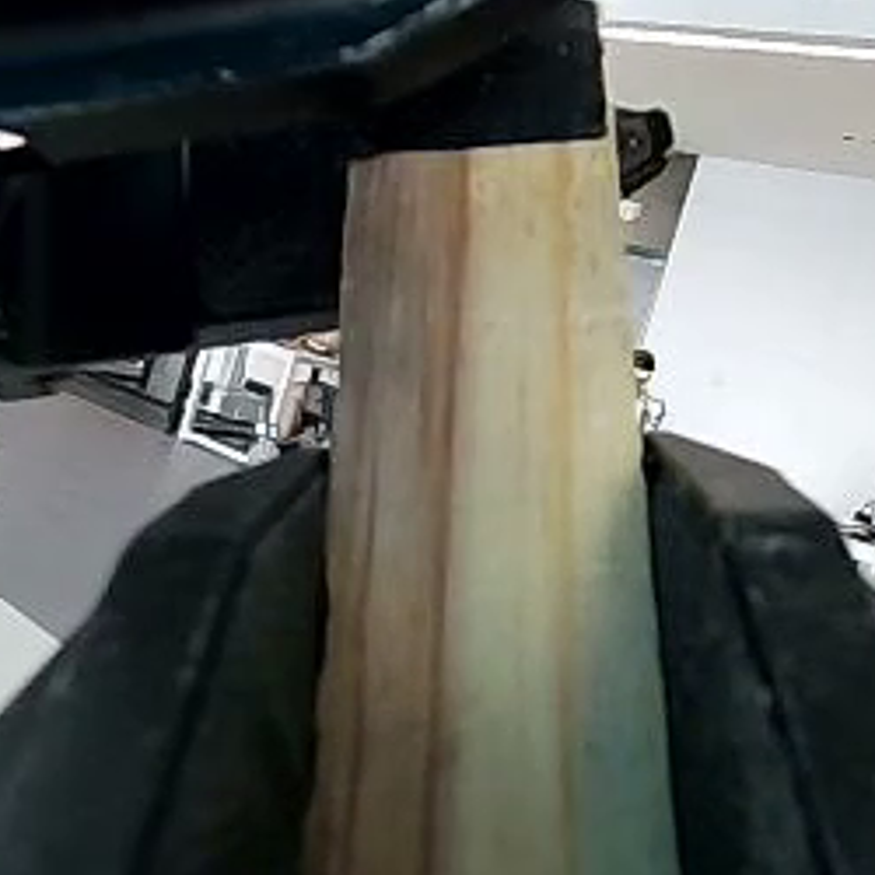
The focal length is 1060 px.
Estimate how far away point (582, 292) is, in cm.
8.7
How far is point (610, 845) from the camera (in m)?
0.079
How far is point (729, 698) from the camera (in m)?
0.068
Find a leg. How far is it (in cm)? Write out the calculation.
Location: (467, 302)
Edges: (330, 614), (652, 614)
Size in the image = 652 − 330 = 322 px
Real size ≈ 2.5 cm
Distance = focal length × real size ÷ size in the image = 1060 × 2.5 ÷ 322 = 8.2 cm
